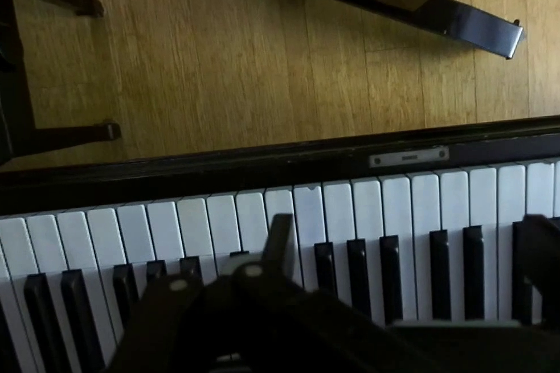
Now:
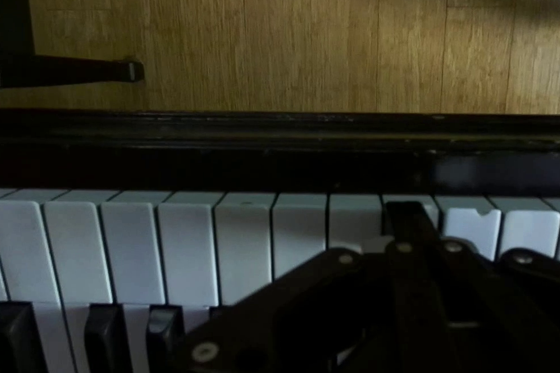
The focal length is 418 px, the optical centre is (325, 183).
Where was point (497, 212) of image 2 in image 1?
[318, 187]
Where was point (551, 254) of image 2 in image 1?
[351, 205]
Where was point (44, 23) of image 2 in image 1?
[31, 100]
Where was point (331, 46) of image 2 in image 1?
[276, 92]
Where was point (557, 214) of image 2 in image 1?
[348, 184]
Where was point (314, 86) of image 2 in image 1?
[266, 126]
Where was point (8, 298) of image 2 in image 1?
[68, 268]
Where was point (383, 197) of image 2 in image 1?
[267, 189]
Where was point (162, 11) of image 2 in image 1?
[132, 79]
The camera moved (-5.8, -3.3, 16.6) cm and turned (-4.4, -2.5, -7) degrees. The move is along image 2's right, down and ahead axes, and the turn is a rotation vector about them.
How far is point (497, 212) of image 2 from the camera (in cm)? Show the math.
Match in image 1: (318, 187)
Lens distortion: small
With the camera's turn undone = (318, 187) rotated by (4.4, 2.5, 7) degrees = (338, 155)
Shift in x = 338 - 497 = -159 px
Pixels from centre = 338 - 325 = 13 px
Depth = (focal length * move right - pixels from centre * move ahead) / shift = (418 * (-5.8) - 13 * 16.6) / (-159) = (-2424.4 - 215.8) / (-159) = -2640.2 / (-159) = 16.6 cm
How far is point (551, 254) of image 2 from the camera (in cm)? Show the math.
Match in image 1: (351, 205)
Lens distortion: small
With the camera's turn undone = (351, 205) rotated by (4.4, 2.5, 7) degrees = (368, 177)
Shift in x = 368 - 551 = -183 px
Pixels from centre = 368 - 325 = 43 px
Depth = (focal length * move right - pixels from centre * move ahead) / shift = (418 * (-5.8) - 43 * 16.6) / (-183) = (-2424.4 - 713.8) / (-183) = -3138.2 / (-183) = 17.1 cm
